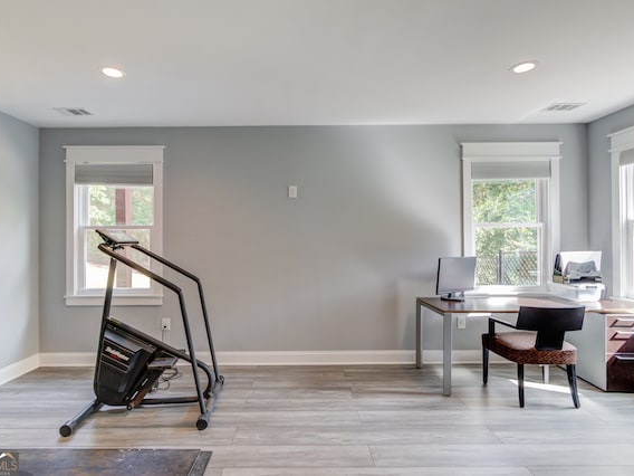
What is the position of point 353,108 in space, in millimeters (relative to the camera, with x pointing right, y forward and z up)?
(323, 3187, 1162)

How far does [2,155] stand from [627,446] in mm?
5264

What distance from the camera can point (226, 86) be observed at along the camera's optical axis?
267 centimetres

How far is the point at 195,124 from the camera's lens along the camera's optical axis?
355 cm

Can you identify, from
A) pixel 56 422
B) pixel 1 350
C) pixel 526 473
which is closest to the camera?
pixel 526 473

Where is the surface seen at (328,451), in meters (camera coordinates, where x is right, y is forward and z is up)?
(0.07, 2.13, -1.29)

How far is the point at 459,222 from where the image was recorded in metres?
3.71

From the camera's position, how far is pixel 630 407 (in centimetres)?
274

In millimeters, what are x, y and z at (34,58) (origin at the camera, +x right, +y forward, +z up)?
(-1819, 2198, 1151)

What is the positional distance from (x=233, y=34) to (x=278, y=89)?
79 cm

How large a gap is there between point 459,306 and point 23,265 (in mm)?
4119

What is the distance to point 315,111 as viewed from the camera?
323 cm

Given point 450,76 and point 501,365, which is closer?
point 450,76

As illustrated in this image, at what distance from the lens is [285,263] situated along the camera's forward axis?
12.0ft

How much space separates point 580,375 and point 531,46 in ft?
9.40

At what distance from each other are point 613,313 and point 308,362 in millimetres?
2671

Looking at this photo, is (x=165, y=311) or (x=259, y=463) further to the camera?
(x=165, y=311)

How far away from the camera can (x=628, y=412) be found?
2656 mm

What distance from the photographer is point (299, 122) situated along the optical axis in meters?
3.54

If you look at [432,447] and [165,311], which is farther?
[165,311]

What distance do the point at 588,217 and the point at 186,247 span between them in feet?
13.7

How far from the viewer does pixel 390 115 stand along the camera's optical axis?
339 cm

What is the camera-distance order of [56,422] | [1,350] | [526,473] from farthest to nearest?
[1,350], [56,422], [526,473]
